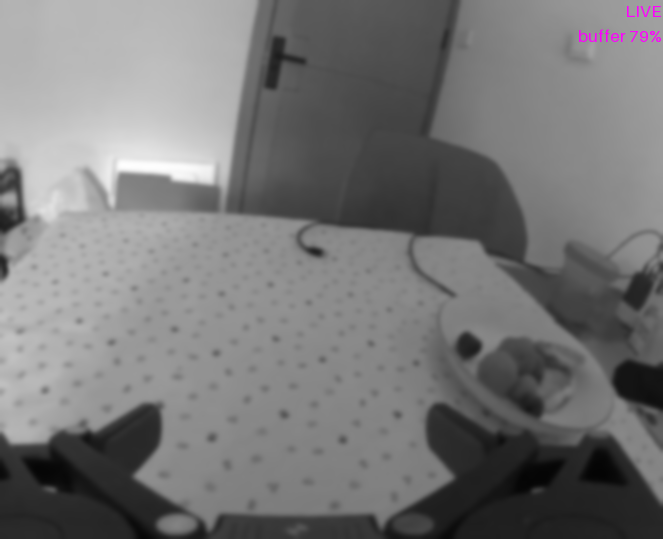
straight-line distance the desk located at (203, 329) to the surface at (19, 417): 17.5 cm
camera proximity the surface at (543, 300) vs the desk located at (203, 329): the desk located at (203, 329)
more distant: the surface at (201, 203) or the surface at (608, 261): the surface at (201, 203)
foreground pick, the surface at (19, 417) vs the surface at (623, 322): the surface at (19, 417)
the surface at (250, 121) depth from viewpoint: 162.0 cm
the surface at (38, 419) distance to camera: 20.2 cm
